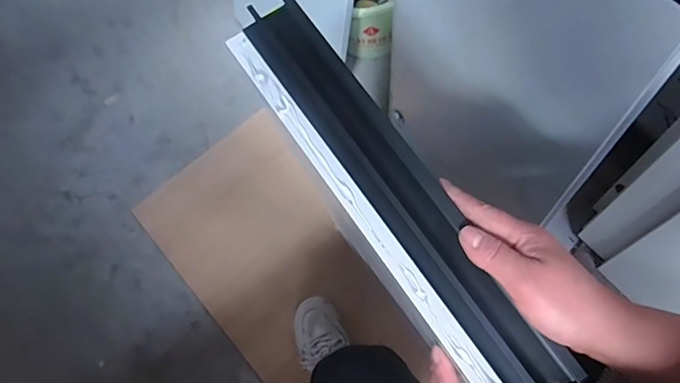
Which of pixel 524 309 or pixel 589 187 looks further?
pixel 589 187

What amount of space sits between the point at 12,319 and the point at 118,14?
807 mm

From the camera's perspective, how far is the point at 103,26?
1423mm

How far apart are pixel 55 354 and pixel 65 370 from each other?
0.043 m

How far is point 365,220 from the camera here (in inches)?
14.55

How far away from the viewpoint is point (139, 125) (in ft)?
4.227

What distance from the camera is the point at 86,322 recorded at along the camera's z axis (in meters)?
1.131

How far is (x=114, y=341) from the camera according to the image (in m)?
1.101

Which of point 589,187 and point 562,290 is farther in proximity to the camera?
point 589,187

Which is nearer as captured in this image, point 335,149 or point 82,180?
point 335,149

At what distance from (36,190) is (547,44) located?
120.8 centimetres

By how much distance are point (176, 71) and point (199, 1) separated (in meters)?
0.220

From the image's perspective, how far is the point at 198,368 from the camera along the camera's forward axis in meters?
1.007

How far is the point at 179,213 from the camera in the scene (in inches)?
44.26

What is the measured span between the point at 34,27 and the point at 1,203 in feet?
1.604

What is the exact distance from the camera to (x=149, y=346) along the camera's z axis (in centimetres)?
108.4

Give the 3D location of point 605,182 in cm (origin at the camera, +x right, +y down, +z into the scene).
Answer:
(60.5, -2.3, 104.3)

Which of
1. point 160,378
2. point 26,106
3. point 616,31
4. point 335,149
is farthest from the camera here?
point 26,106

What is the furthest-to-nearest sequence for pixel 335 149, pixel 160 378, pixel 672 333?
1. pixel 160 378
2. pixel 335 149
3. pixel 672 333

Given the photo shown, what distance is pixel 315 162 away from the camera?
15.50 inches

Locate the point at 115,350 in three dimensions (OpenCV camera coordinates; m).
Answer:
(-0.472, 0.344, 1.099)

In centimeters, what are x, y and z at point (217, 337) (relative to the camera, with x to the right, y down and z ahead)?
(-24.8, 30.3, 103.0)

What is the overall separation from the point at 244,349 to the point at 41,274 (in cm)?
51.6
